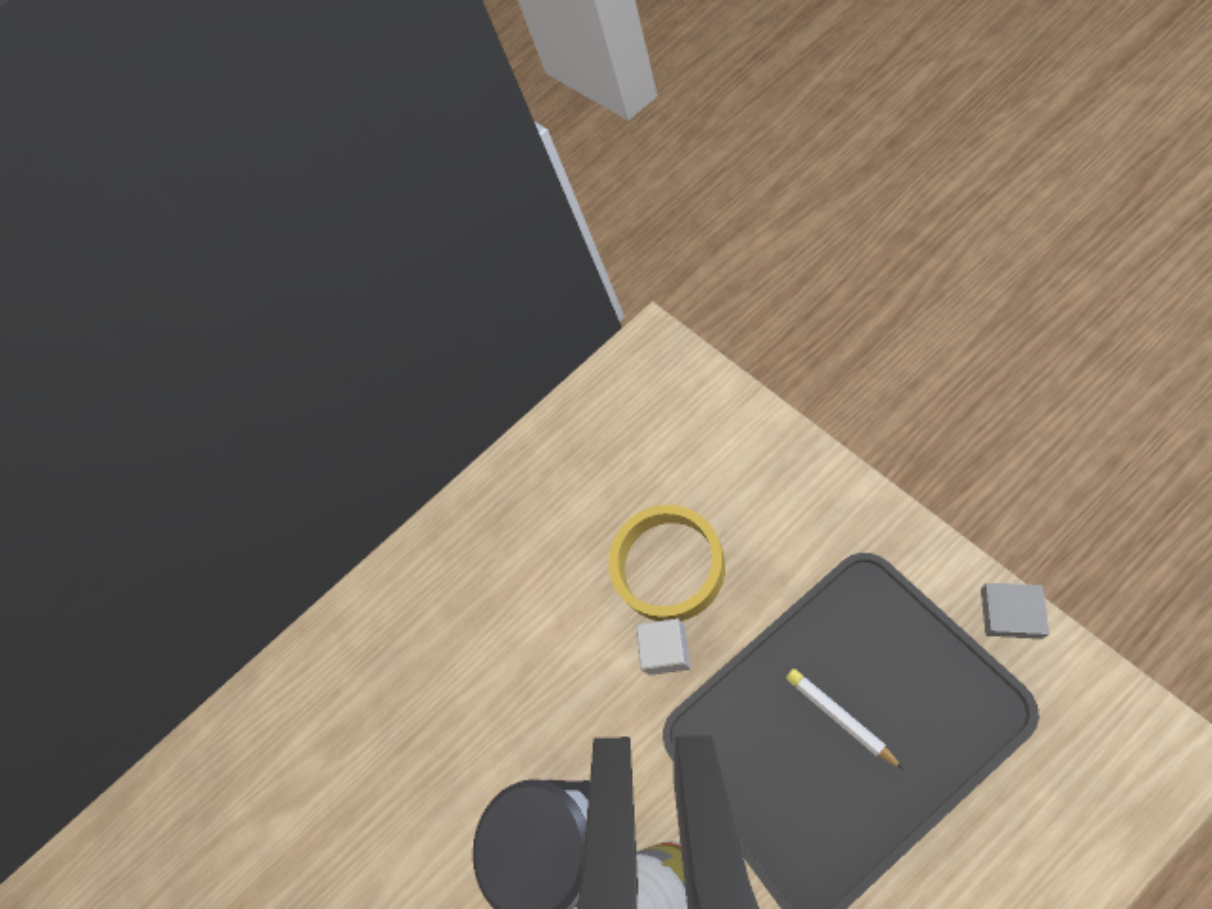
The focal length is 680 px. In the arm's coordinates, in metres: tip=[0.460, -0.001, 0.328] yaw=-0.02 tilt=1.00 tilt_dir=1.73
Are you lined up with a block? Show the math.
Block: pixel (663, 646)
Going straight down, the gripper lands at: (767, 775)
Gap right in the image ~ -0.064 m
Gap up in the image ~ 0.088 m
Image right, in the arm's axes = (cos(yaw), sin(yaw)) = (cos(-0.02), sin(-0.02)) = (1.000, -0.020)
Image up, in the arm's axes = (-sin(yaw), cos(yaw)) = (0.020, 1.000)
Move = gap right * image right + gap up * image up = -0.064 * (1.000, -0.020) + 0.088 * (0.020, 1.000) = (-0.062, 0.089) m
Goal = tip + move = (0.460, -0.001) + (-0.062, 0.089) = (0.398, 0.088) m
Distance to move = sqrt((-0.062)**2 + 0.089**2) = 0.108 m
Lined up (within 0.02 m)? 0.108 >= 0.02, so no
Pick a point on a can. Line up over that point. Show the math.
Can: pixel (533, 845)
Going straight down, the gripper lands at: (767, 775)
Gap right in the image ~ -0.132 m
Gap up in the image ~ -0.035 m
Image right, in the arm's axes = (cos(yaw), sin(yaw)) = (cos(-0.02), sin(-0.02)) = (1.000, -0.020)
Image up, in the arm's axes = (-sin(yaw), cos(yaw)) = (0.020, 1.000)
Move = gap right * image right + gap up * image up = -0.132 * (1.000, -0.020) + (-0.035) * (0.020, 1.000) = (-0.133, -0.032) m
Goal = tip + move = (0.460, -0.001) + (-0.133, -0.032) = (0.327, -0.033) m
Distance to move = sqrt((-0.133)**2 + (-0.032)**2) = 0.137 m
Lined up to begin with (within 0.02 m)? 0.137 >= 0.02, so no
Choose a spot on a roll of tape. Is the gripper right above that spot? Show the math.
Roll of tape: pixel (648, 523)
Going straight down, the gripper lands at: (767, 775)
Gap right in the image ~ -0.075 m
Gap up in the image ~ 0.193 m
Image right, in the arm's axes = (cos(yaw), sin(yaw)) = (cos(-0.02), sin(-0.02)) = (1.000, -0.020)
Image up, in the arm's axes = (-sin(yaw), cos(yaw)) = (0.020, 1.000)
Move = gap right * image right + gap up * image up = -0.075 * (1.000, -0.020) + 0.193 * (0.020, 1.000) = (-0.071, 0.195) m
Goal = tip + move = (0.460, -0.001) + (-0.071, 0.195) = (0.389, 0.194) m
Distance to move = sqrt((-0.071)**2 + 0.195**2) = 0.208 m
Lined up (within 0.02 m)? 0.208 >= 0.02, so no
